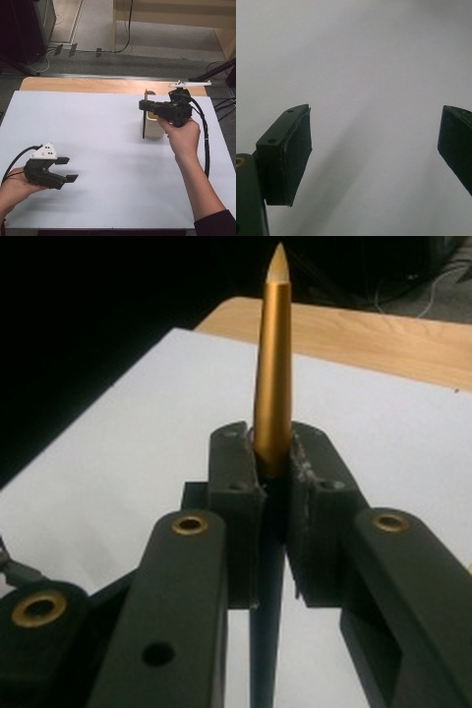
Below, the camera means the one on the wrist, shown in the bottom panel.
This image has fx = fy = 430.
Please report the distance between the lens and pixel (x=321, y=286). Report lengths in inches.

57.6 inches

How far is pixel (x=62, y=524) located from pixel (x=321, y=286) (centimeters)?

132.1 centimeters

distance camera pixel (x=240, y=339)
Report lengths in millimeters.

554 millimeters

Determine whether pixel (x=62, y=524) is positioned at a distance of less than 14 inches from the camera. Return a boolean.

false

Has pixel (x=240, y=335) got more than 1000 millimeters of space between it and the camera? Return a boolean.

false

